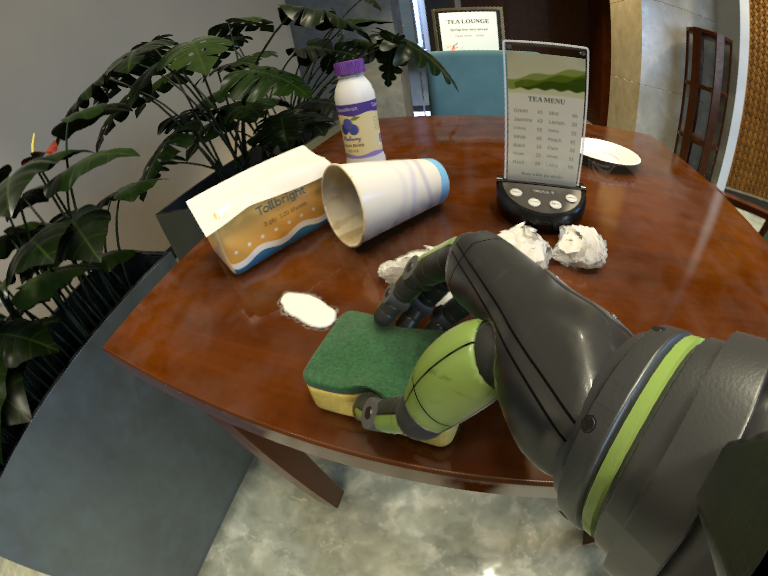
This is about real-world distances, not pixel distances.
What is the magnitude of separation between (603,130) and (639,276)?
63.5 cm

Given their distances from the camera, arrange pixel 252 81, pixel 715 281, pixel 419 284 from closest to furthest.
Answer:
pixel 419 284 < pixel 715 281 < pixel 252 81

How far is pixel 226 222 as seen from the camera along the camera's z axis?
0.965 ft

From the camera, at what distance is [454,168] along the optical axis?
18.91 inches

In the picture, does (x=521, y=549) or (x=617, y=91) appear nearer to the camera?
(x=521, y=549)

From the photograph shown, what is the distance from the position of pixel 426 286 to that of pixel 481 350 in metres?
0.089

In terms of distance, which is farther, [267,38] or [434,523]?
[267,38]

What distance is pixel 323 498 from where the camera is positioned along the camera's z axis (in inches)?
26.72

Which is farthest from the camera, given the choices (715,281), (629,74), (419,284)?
(629,74)

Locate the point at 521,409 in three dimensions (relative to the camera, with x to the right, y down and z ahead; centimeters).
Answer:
(3.5, 3.1, 7.3)

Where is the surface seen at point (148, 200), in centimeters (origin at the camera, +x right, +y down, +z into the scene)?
(-159.6, -59.3, 174.5)

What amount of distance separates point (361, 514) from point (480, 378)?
35.16 inches

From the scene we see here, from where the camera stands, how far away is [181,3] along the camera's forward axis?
1.445 metres

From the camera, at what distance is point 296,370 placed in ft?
0.756

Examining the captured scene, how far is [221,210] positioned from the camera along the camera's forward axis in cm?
29.8

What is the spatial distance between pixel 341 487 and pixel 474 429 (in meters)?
0.828

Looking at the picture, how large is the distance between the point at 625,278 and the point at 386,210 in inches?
9.56

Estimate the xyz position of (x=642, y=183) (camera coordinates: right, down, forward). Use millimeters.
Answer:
(421, -170, 393)

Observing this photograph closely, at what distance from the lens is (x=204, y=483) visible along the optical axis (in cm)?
68.8

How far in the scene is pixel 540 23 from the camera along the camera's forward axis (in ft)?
9.734

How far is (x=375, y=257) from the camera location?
1.063 feet

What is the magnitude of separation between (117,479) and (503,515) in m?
0.942

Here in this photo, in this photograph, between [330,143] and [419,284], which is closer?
[419,284]
